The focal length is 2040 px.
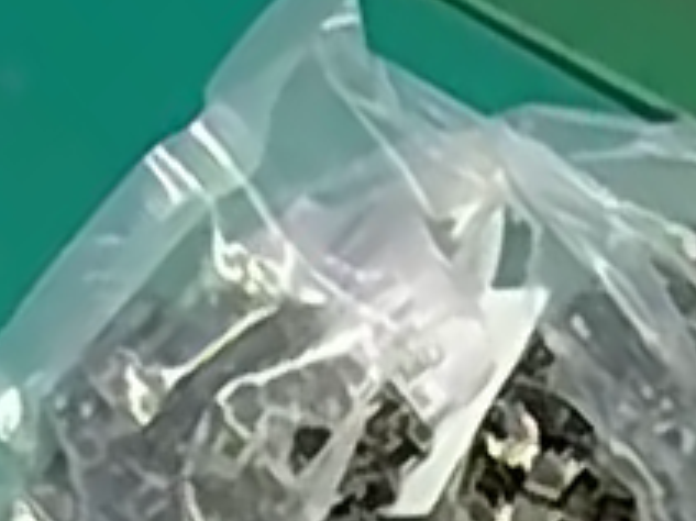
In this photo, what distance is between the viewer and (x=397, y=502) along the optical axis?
333 millimetres

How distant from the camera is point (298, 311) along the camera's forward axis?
1.096 ft

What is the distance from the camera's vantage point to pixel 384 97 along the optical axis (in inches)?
12.61

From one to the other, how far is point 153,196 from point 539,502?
0.261 ft

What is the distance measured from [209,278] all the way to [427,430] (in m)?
0.04

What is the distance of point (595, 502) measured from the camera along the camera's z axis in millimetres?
326

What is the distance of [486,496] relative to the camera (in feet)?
1.08

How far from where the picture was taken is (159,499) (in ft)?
1.07

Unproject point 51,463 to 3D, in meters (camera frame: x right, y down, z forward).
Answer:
(-0.050, 0.034, 0.343)

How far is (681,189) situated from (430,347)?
0.06 metres

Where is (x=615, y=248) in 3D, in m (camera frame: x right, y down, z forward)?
(0.042, -0.002, 0.323)

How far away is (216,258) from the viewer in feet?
1.07

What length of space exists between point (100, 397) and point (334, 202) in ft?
0.17

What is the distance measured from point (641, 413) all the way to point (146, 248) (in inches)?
3.34

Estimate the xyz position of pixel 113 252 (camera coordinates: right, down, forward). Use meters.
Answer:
(-0.038, -0.001, 0.336)

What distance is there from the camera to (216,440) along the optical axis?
1.069ft

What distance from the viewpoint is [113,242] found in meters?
0.34
